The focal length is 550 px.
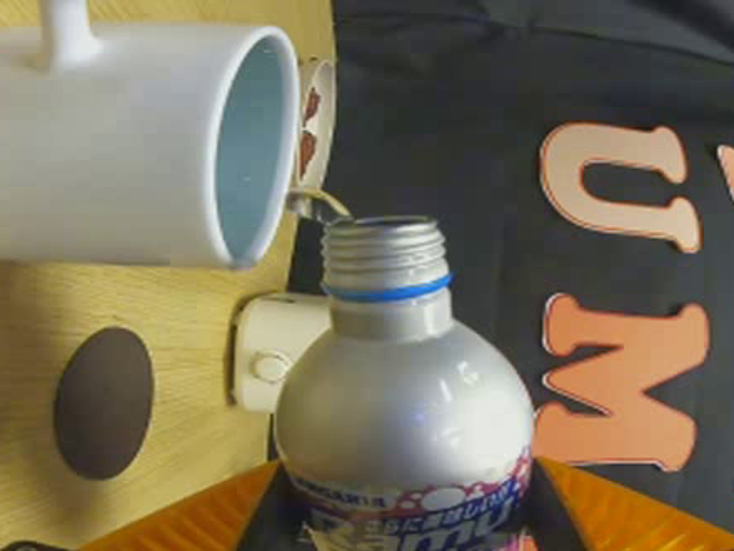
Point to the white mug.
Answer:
(84,146)

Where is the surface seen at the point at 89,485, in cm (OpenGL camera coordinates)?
(-16.5, -14.0, -27.0)

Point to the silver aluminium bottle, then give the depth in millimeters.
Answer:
[404, 438], 107 millimeters

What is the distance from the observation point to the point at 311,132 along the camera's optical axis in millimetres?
634

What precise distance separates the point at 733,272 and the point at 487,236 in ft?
1.517

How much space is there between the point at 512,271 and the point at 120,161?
77.9 centimetres

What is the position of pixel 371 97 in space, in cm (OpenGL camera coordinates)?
(0.4, 34.8, -88.8)

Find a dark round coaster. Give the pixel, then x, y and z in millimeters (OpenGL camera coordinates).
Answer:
(104, 403), at (-156, -86, -288)

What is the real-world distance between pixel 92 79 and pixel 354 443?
10.6cm

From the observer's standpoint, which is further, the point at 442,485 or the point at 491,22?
the point at 491,22

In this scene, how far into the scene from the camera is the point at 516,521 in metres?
0.125

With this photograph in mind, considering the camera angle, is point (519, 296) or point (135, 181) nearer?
point (135, 181)

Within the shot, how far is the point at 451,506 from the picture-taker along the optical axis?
11.0 cm

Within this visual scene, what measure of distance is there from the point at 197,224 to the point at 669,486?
94.0 centimetres

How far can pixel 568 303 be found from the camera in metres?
0.819

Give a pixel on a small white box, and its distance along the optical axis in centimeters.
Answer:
(274,351), 51.3 centimeters

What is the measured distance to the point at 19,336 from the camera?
0.204m

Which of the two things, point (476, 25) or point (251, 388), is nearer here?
point (251, 388)

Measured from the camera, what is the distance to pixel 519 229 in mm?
842

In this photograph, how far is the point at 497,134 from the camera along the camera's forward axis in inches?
34.25

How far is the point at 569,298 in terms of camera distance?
82.0cm
